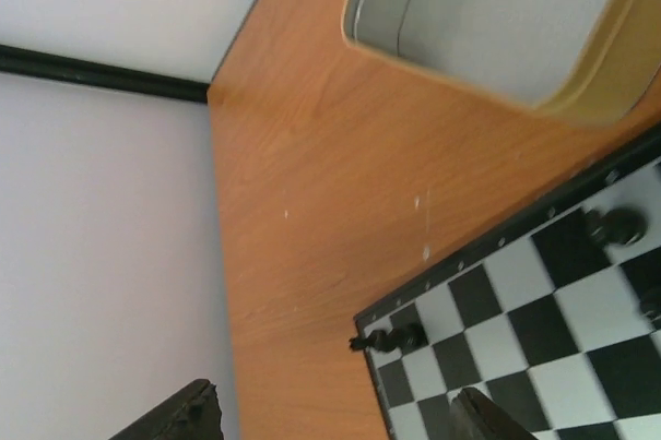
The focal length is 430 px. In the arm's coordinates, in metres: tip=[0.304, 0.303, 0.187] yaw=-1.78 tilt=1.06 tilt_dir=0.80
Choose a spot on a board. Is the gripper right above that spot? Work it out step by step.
Board: pixel (528, 313)
Where the gripper would land: (649, 330)
Error right in the picture ~ -0.055 m
Error up in the picture ~ 0.001 m
Picture right, in the arm's axes = (cos(yaw), sin(yaw)) = (cos(-1.78), sin(-1.78)) = (-0.208, -0.978)
Picture up, in the arm's axes = (-sin(yaw), cos(yaw)) = (0.978, -0.208)
Move = error right * picture right + error up * picture up = -0.055 * (-0.208, -0.978) + 0.001 * (0.978, -0.208) = (0.012, 0.054) m
Target = tip + move = (0.304, 0.303) + (0.012, 0.054) = (0.316, 0.357) m
Length of the move = sqrt(0.012**2 + 0.054**2) = 0.055 m
Lined up (within 0.02 m)? 0.055 >= 0.02, so no
